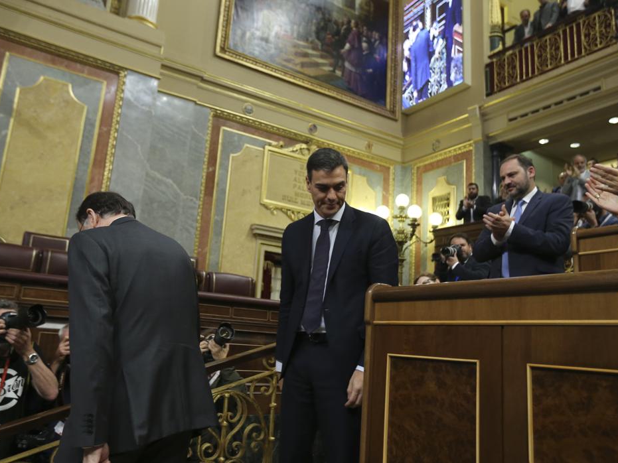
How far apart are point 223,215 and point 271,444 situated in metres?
6.01

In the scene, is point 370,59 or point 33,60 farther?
point 370,59

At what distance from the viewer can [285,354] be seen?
1804 millimetres

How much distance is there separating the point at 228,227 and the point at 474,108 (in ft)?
15.1

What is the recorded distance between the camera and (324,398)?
1.67 metres

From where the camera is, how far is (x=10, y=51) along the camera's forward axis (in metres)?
6.68

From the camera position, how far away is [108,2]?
7.52m

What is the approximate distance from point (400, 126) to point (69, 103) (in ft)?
20.0

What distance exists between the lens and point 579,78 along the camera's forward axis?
7495 mm

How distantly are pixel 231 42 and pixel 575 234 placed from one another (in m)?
7.38

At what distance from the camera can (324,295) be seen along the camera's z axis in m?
1.79

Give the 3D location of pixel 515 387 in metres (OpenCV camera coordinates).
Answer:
(0.46, 0.35, 1.16)

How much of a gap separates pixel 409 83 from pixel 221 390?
367 inches

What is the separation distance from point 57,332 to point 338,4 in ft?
27.8

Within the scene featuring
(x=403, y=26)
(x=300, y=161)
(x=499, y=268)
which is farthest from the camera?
(x=403, y=26)

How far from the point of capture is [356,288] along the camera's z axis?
70.9 inches

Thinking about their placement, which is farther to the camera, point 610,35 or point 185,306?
point 610,35

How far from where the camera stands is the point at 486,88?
8932 mm

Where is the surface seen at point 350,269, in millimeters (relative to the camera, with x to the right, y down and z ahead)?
(142, 131, 1815)

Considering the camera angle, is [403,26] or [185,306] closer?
[185,306]

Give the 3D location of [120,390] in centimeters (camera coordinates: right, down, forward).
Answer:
(-51, 43, 146)

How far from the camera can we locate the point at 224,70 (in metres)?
8.63

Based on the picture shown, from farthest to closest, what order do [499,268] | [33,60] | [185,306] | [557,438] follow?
[33,60], [499,268], [185,306], [557,438]
